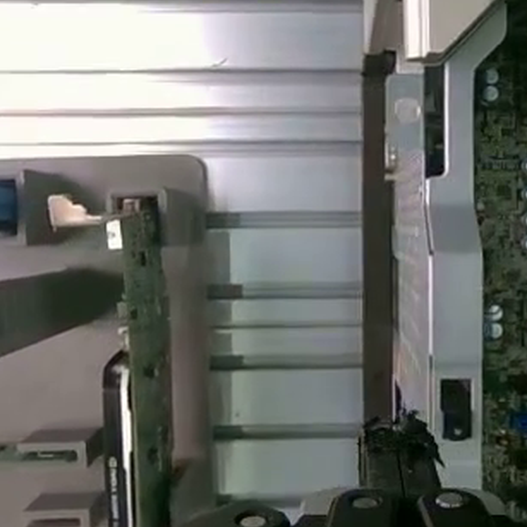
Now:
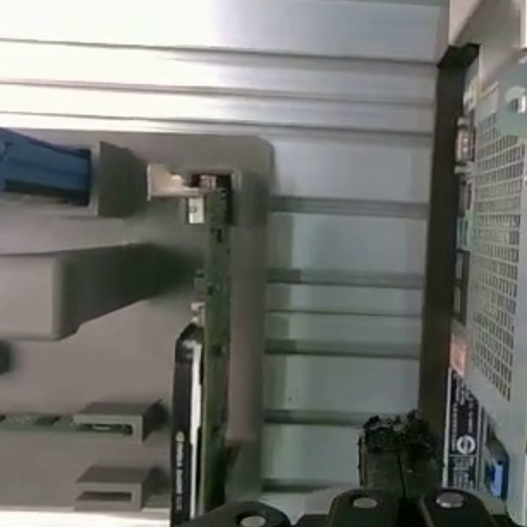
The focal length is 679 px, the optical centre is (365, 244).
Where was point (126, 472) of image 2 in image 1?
[74, 498]
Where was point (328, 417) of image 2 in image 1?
[280, 431]
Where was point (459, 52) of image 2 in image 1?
[378, 59]
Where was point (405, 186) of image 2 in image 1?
[342, 195]
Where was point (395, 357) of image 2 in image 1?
[340, 367]
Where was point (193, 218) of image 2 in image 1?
[111, 244]
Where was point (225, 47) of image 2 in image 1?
[150, 66]
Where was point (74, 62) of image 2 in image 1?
[2, 91]
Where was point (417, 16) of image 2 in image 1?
[342, 24]
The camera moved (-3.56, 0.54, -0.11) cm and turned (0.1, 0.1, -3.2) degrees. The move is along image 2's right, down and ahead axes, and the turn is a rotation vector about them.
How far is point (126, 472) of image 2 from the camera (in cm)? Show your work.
Same point in image 1: (74, 498)
Lens distortion: small
With the camera's turn undone = (74, 498) rotated by (-0.1, -0.1, 3.2) degrees = (59, 483)
Shift in x = 59 − 126 = -67 px
Pixels from centre = 59 − 365 = -306 px
Depth = (focal length × move right − pixels from centre × move ahead) / shift = (679 × (-3.56) − (-306) × (-0.11)) / (-67) = (-2417.24 − 33.66) / (-67) = -2450.9 / (-67) = 36.6 cm
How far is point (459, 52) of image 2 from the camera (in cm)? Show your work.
Same point in image 1: (378, 59)
Lens distortion: small
With the camera's turn undone = (378, 59) rotated by (-0.1, -0.1, 3.2) degrees = (387, 61)
Shift in x = 387 − 459 = -72 px
Pixels from centre = 387 − 365 = 22 px
Depth = (focal length × move right − pixels from centre × move ahead) / shift = (679 × (-3.56) − 22 × (-0.11)) / (-72) = (-2417.24 − (-2.42)) / (-72) = -2414.82 / (-72) = 33.5 cm
